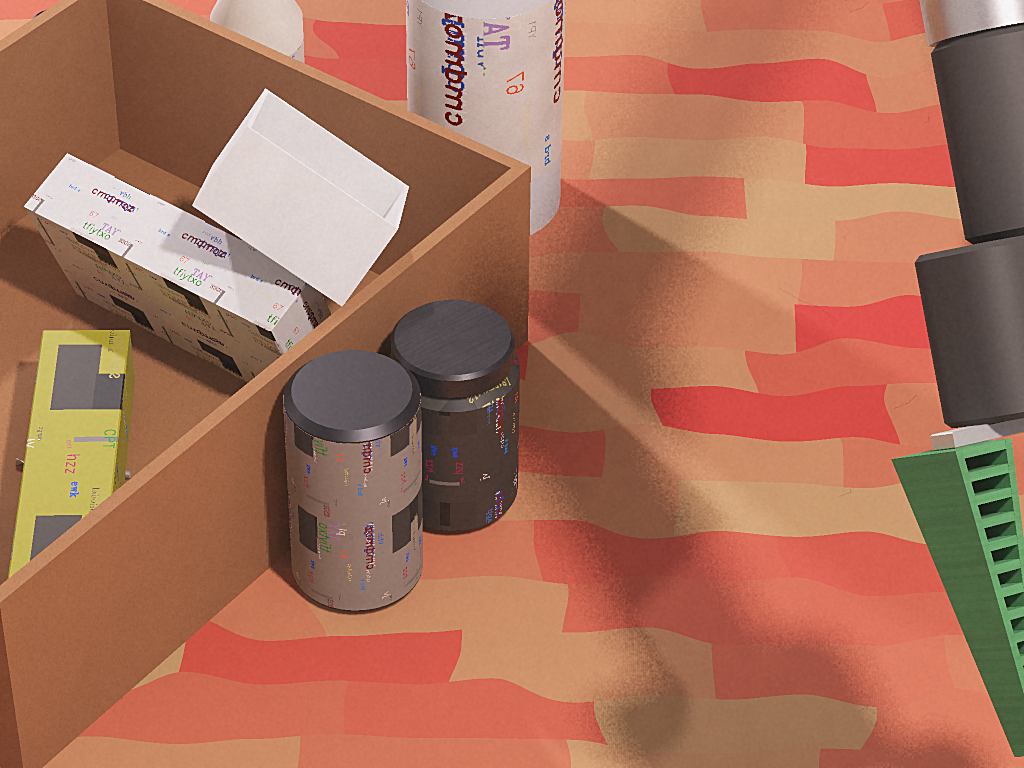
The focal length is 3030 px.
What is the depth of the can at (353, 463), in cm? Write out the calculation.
True span ≈ 13.3 cm
Endpoints: (350, 350), (357, 611)
Span in pixels = √((357 − 350)² + (611 − 350)²) = 261 px
Distance = focal length × true span / span in pixels = 3030 × 13.3 / 261 = 154.4 cm
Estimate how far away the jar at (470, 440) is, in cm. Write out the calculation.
True span ≈ 11.8 cm
Endpoints: (441, 300), (488, 523)
Span in pixels = √((488 − 441)² + (523 − 300)²) = 228 px
Distance = focal length × true span / span in pixels = 3030 × 11.8 / 228 = 156.8 cm
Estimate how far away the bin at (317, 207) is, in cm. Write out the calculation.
True span ≈ 9.4 cm
Endpoints: (226, 145), (381, 251)
Span in pixels = √((381 − 226)² + (251 − 145)²) = 188 px
Distance = focal length × true span / span in pixels = 3030 × 9.4 / 188 = 151.5 cm
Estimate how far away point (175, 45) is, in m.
1.700
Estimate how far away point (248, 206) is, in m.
1.521
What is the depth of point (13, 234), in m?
1.724
